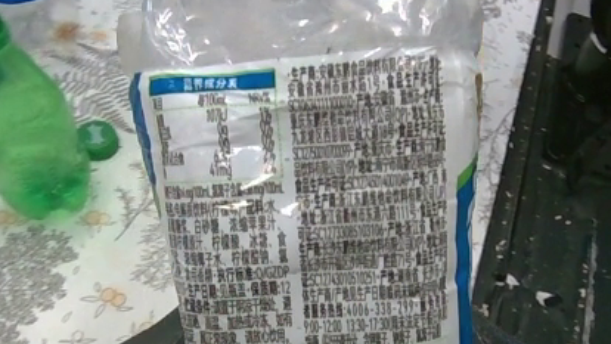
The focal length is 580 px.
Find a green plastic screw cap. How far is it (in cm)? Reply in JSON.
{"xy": [96, 135], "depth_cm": 42.1}
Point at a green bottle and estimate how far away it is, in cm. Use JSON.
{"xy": [5, 105], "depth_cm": 30.1}
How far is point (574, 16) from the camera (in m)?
0.59
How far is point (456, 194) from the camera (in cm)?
9.2
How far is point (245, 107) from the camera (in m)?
0.09
